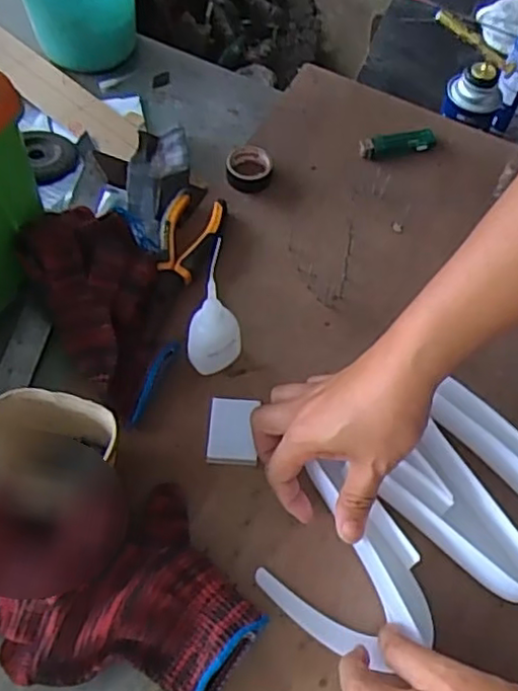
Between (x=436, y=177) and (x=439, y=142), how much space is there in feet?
0.161

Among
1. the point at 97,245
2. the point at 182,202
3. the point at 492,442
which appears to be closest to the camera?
the point at 492,442

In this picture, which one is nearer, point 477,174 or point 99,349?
point 99,349

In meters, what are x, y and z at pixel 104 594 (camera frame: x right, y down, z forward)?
(-0.098, 0.159, 0.425)

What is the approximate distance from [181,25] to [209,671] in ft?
4.991

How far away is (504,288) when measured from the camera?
14.01 inches

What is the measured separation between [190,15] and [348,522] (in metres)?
1.477

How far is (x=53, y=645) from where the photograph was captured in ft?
1.344

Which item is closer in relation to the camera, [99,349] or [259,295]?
[99,349]

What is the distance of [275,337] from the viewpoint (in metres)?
0.564

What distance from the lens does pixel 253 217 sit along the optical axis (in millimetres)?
621

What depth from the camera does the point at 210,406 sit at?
0.528 meters

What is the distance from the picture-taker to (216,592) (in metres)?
0.445

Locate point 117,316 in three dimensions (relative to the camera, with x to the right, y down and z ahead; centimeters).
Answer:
(-11.2, -2.3, 52.5)

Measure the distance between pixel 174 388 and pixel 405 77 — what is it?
0.723 meters

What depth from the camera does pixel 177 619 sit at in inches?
17.06

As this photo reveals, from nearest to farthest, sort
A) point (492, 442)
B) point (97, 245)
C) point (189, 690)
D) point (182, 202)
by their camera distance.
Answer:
1. point (189, 690)
2. point (492, 442)
3. point (97, 245)
4. point (182, 202)

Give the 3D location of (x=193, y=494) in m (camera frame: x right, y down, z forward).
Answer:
(-0.049, 0.113, 0.497)

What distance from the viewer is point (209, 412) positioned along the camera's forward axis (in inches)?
20.71

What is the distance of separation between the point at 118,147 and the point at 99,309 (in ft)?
0.751

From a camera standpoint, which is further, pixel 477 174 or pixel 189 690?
pixel 477 174

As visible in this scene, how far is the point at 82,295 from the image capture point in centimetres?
53.7

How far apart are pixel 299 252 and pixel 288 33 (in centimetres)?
134.1
